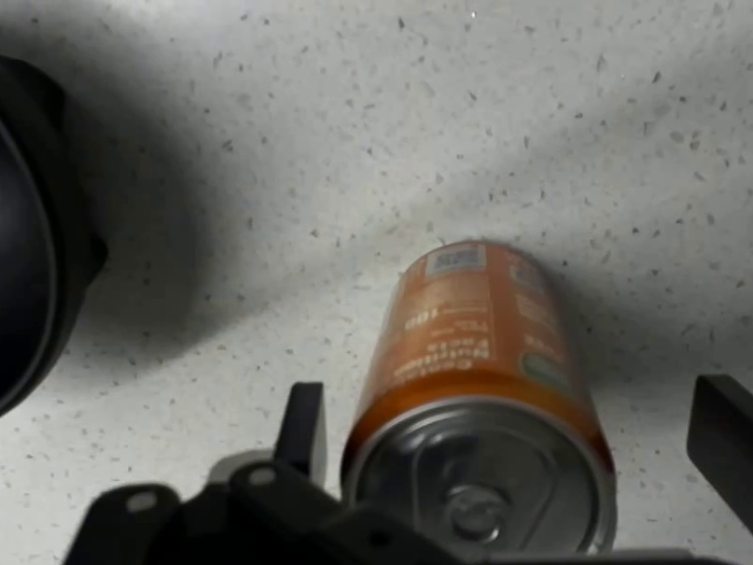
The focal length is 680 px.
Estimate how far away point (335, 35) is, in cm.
19.7
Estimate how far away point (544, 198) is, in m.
0.209
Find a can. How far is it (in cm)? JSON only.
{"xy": [475, 459], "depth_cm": 13.9}
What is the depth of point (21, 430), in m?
0.267
